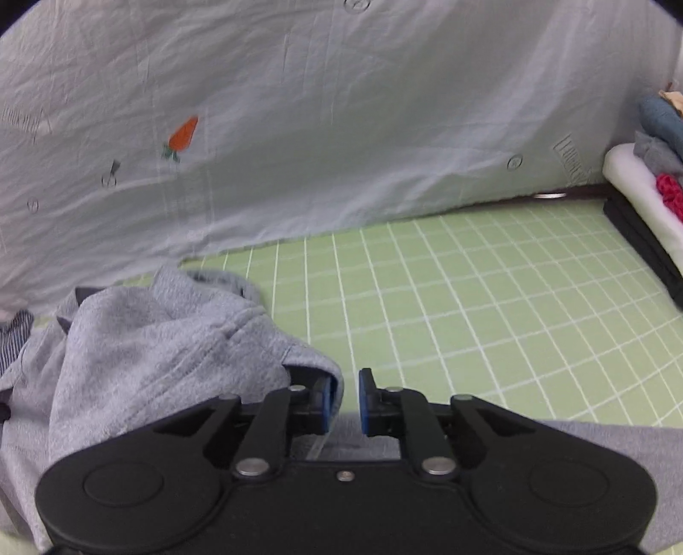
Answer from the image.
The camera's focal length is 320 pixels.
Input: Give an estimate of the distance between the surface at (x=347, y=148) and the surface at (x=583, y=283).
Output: Approximately 338 millimeters.
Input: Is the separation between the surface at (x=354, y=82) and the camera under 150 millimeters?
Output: No.
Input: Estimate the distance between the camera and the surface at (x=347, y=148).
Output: Approximately 376 millimeters.
